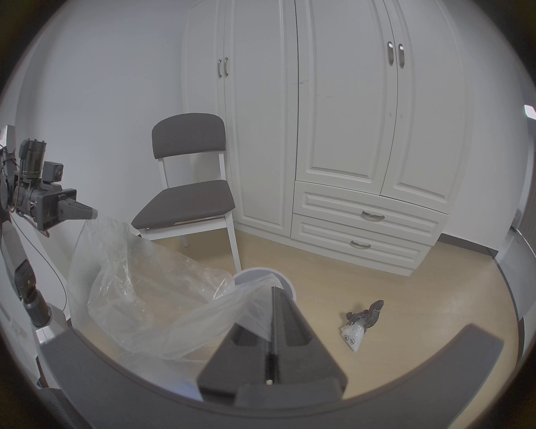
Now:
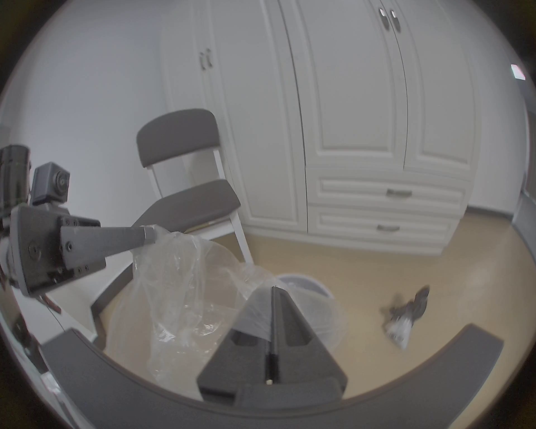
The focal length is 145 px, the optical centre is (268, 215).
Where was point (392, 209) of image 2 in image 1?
[366, 229]
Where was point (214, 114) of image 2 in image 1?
[224, 120]
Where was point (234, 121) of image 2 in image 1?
[240, 131]
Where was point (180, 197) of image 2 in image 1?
[184, 191]
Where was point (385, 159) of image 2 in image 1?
[365, 185]
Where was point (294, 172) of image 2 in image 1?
[285, 184]
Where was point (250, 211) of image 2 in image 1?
[243, 210]
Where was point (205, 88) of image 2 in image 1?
[219, 96]
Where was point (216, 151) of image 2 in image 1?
[221, 154]
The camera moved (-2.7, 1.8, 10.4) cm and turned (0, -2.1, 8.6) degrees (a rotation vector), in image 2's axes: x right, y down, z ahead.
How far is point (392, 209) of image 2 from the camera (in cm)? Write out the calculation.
Match in image 1: (366, 229)
Lens distortion: too large to triangulate
Depth by eye ≈ 50.6 cm
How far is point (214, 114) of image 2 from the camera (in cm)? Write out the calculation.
Match in image 1: (224, 120)
Lens distortion: too large to triangulate
Depth by eye ≈ 60.3 cm
